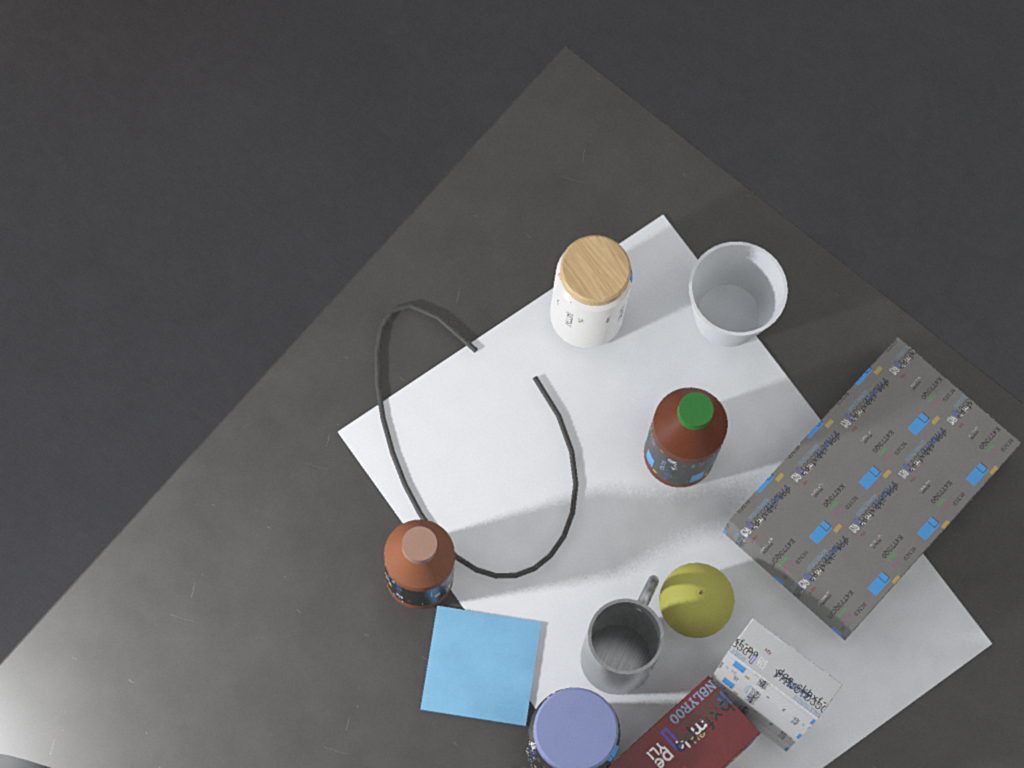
Is it the point at (977, 359) or the box near (774, 685) that's closer to the camera?
Answer:
box near (774, 685)
So is the bottle near (419, 563) further from the camera than 4m, would you say? Return a boolean.
Answer:
false
What distance separates the jar near (573, 731) from the camera (m)? No need to be exact. Leave out the unit.
Answer:
2.1
If I'm looking through this camera, how far away is the mug near (623, 643) (m)? No need to be exact. Leave out the unit.
Answer:
2.3
Compared with the point at (455, 555), is the point at (911, 308) farther from the camera? Return a boolean.
Answer:
true
Guess how far the point at (433, 590) is from the lens. Answer in m. No need to be exact. Leave out the unit.
Answer:
2.2
